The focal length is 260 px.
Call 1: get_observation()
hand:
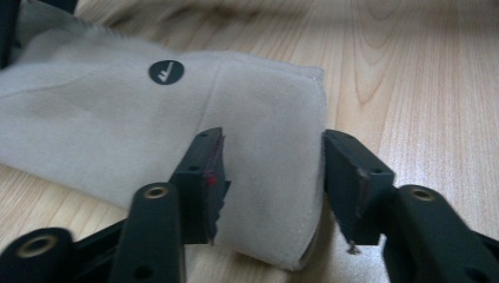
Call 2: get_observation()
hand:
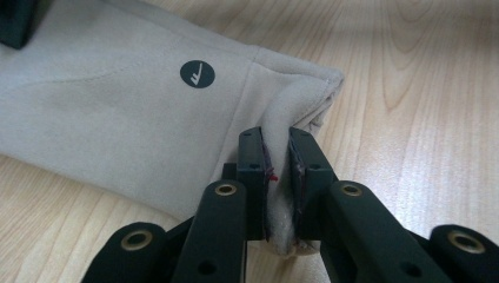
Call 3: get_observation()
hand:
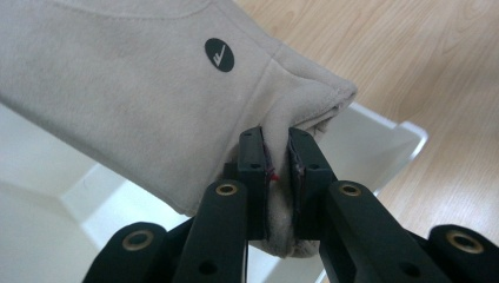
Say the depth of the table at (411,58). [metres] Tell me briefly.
Roughly 0.338 metres.
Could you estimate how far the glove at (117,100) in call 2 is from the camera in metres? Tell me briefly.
Somewhere near 0.131 metres.
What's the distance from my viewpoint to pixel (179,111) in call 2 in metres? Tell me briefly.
Around 0.133 metres.
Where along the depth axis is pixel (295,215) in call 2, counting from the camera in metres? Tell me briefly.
Approximately 0.085 metres.
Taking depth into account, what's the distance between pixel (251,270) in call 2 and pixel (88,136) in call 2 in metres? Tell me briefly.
~0.096 metres
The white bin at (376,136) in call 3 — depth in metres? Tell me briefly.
0.294 metres, roughly.
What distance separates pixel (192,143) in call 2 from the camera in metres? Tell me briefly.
It's about 0.123 metres away.
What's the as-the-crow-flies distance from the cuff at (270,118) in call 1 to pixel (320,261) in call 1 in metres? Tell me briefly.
Somewhere around 0.059 metres.
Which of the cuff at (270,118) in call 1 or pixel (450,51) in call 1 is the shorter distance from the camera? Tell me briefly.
The cuff at (270,118) in call 1 is nearer.
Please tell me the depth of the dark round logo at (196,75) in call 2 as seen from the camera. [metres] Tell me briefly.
Maybe 0.145 metres.
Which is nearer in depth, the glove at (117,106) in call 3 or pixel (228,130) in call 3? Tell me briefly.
The nearer one is the glove at (117,106) in call 3.
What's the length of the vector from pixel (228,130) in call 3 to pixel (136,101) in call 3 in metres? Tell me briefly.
0.046 metres or so.
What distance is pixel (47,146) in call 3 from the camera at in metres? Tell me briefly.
0.264 metres, roughly.
